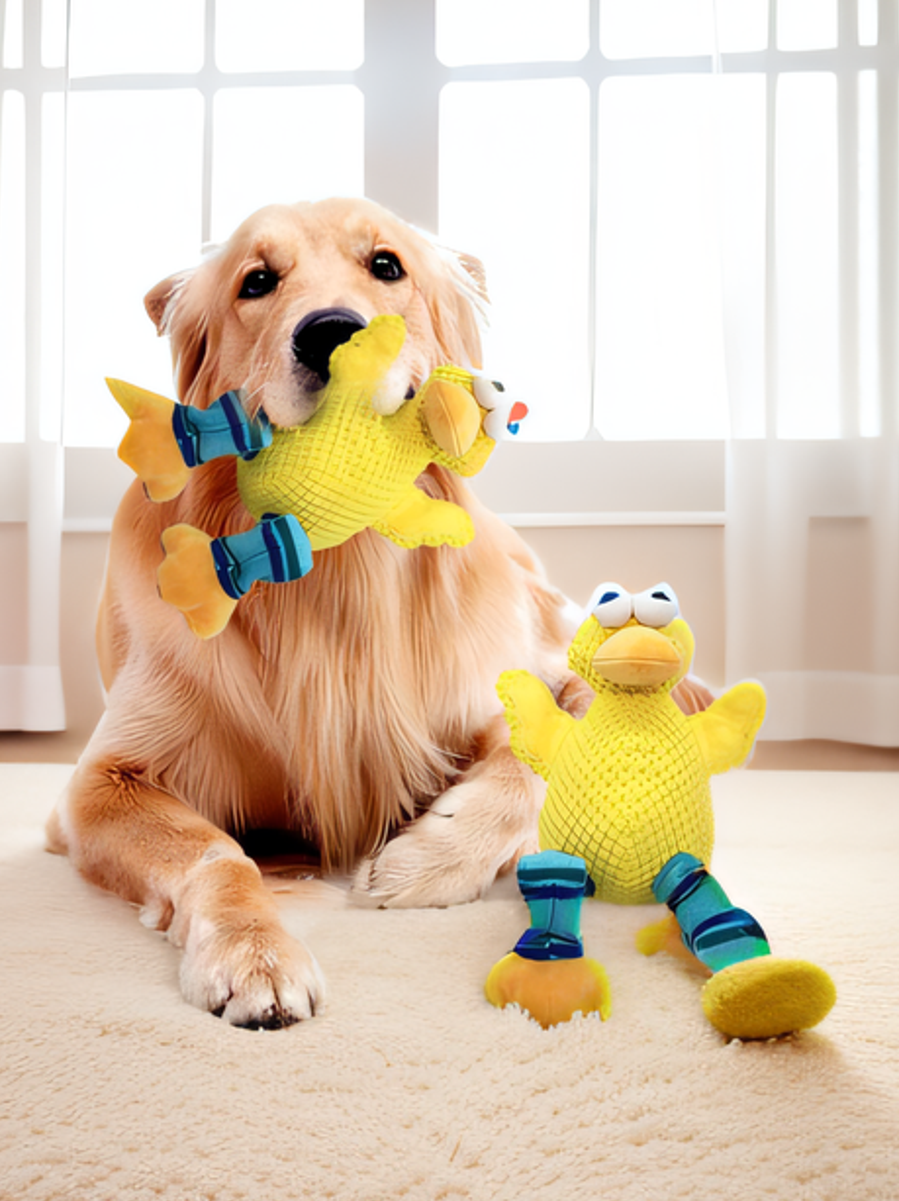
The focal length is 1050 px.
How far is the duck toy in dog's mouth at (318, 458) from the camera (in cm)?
83.0
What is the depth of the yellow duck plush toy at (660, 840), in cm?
81.1
